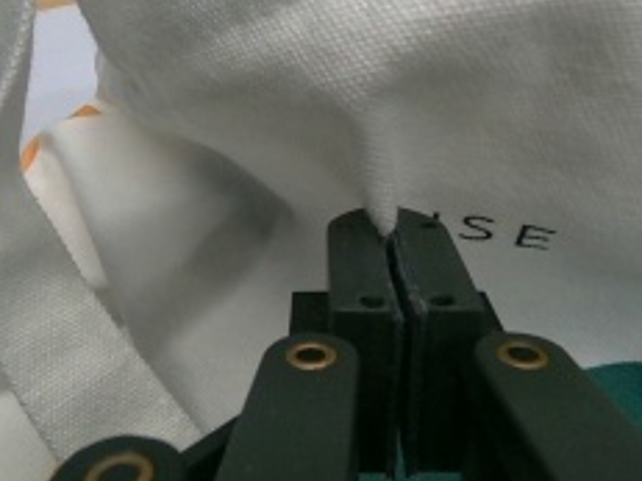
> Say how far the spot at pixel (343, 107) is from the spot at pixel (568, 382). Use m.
0.054 m
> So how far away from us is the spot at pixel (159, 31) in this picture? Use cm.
10.5 cm
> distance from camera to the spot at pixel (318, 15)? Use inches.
3.7 in
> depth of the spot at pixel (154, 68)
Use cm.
11.2 cm
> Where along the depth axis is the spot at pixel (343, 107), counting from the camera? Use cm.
9.6 cm
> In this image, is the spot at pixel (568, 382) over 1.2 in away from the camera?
yes
